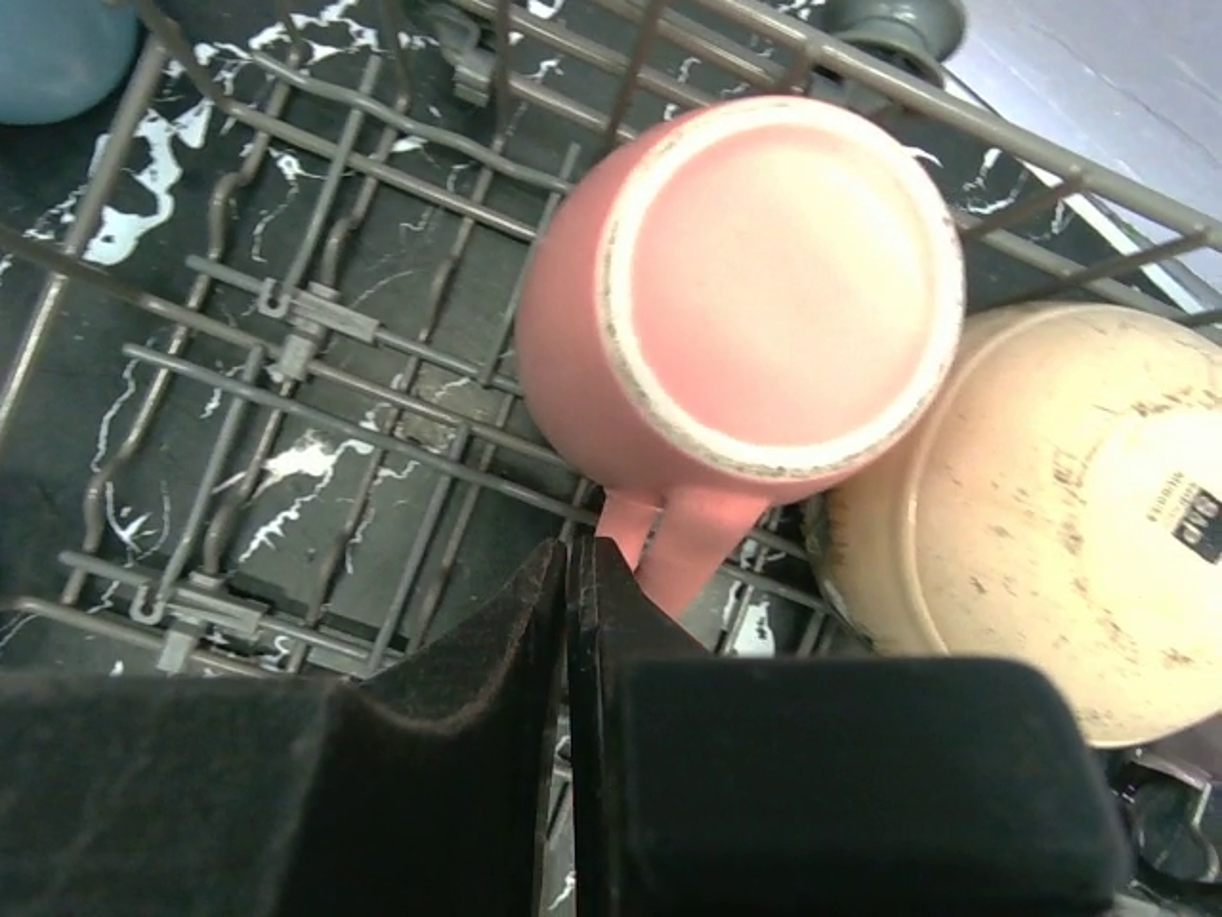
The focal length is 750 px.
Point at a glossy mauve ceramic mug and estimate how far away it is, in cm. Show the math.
Location: (739, 319)
Endpoints: (605, 159), (854, 469)
Size in pixels = sqrt((854 - 605)^2 + (469 - 159)^2) = 398 px
Actual size ≈ 6.3 cm
Distance from the camera = focal length * actual size / size in pixels = 750 * 6.3 / 398 = 11.9 cm
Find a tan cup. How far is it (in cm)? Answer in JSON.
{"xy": [1041, 526], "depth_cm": 13.6}
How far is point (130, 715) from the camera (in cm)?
3.2
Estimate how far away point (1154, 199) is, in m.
0.142
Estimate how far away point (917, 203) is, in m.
0.113
